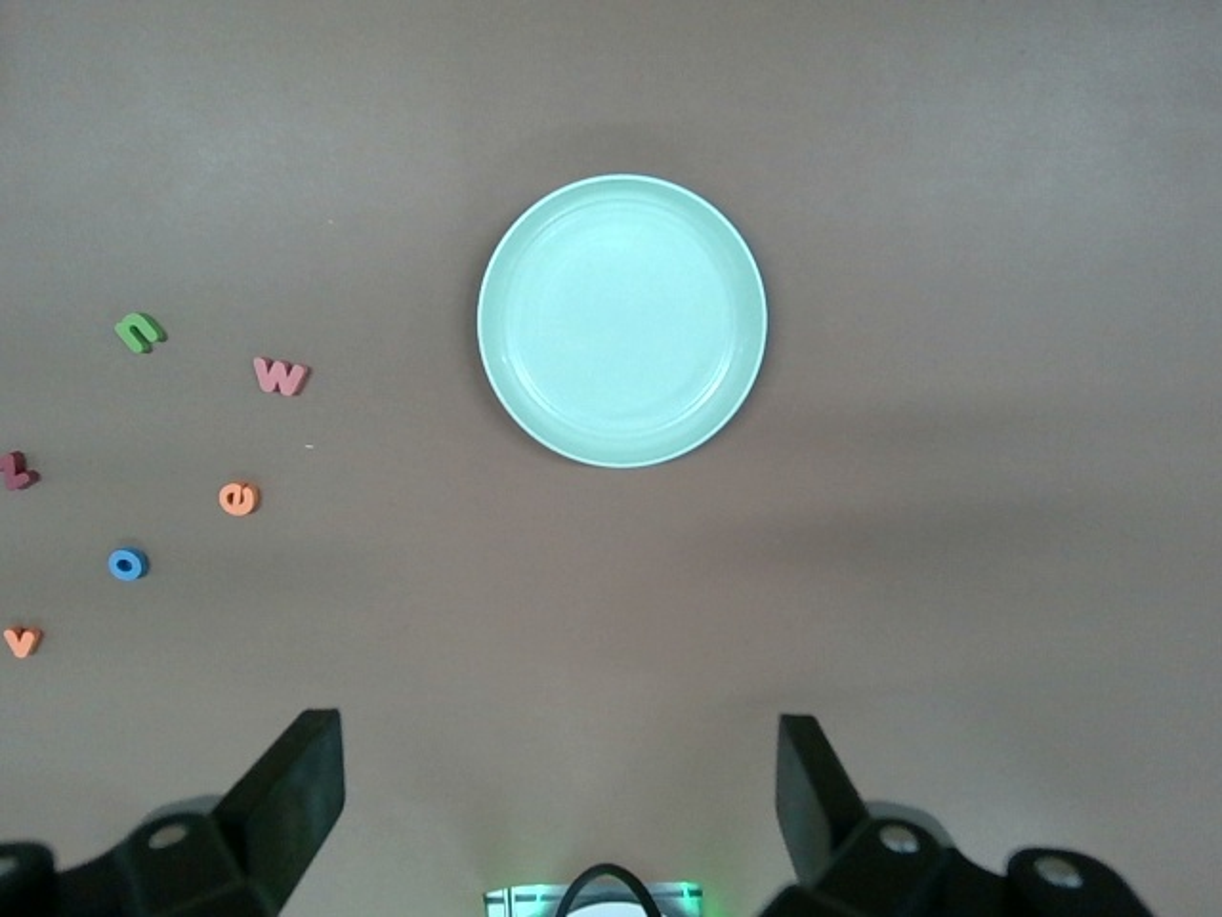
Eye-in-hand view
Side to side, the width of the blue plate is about 198 mm.
